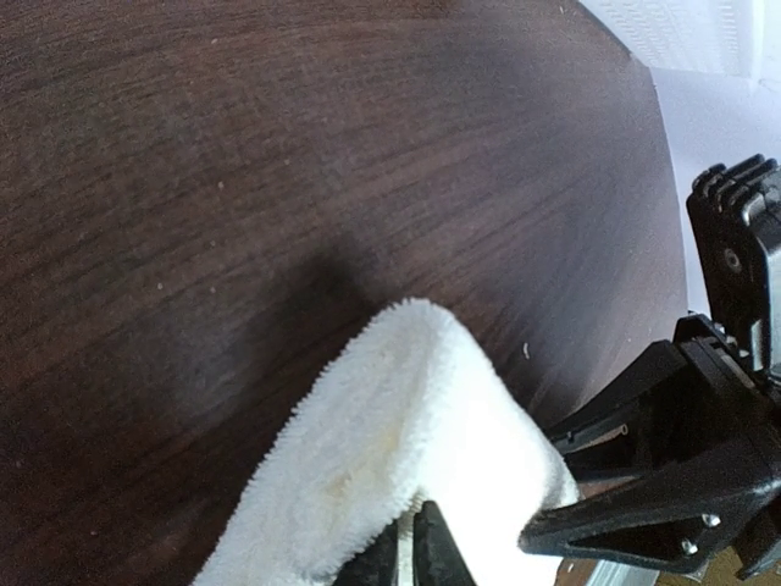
If I'm looking through this camera, how far away is the towel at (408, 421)?
[a] 73 mm
[b] 146 mm
[c] 36 mm
[d] 295 mm
Answer:
[a] 73 mm
Tell me how to nudge the arm so it's aiming right at the towel.
[a] 0 mm right, then 37 mm up
[b] 0 mm right, then 37 mm down
Answer:
[a] 0 mm right, then 37 mm up
